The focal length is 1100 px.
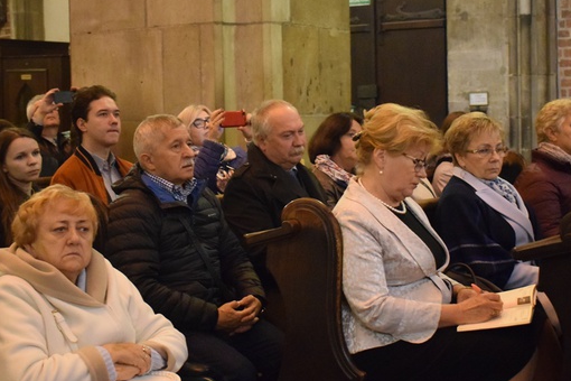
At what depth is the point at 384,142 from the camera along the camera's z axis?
354 centimetres

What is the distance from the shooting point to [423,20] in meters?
12.4

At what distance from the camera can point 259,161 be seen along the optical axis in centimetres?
466

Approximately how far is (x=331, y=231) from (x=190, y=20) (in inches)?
125

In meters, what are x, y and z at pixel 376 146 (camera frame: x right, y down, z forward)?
(0.30, -0.14, 3.57)

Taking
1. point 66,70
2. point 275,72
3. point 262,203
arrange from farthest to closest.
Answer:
1. point 66,70
2. point 275,72
3. point 262,203

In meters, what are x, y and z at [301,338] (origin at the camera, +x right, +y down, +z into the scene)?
(0.05, 0.46, 3.44)

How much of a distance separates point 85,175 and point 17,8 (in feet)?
30.8

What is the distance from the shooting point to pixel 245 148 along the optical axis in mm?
6347

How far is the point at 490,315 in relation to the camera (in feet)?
11.3

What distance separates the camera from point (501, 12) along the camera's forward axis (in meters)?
11.1

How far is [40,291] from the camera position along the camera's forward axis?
3.06m

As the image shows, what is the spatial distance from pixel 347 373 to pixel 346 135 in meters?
2.25

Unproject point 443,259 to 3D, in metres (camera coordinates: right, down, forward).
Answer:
(0.53, 0.23, 3.65)

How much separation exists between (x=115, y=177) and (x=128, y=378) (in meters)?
2.10

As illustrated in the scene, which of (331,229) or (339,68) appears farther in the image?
(339,68)

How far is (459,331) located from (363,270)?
35 cm

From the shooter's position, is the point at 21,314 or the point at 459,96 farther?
the point at 459,96

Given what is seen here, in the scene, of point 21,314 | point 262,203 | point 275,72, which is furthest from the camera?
point 275,72

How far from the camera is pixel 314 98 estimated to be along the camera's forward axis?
257 inches

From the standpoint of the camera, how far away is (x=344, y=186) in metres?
5.39

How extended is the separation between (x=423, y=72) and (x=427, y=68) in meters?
0.05

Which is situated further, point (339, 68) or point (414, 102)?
point (414, 102)
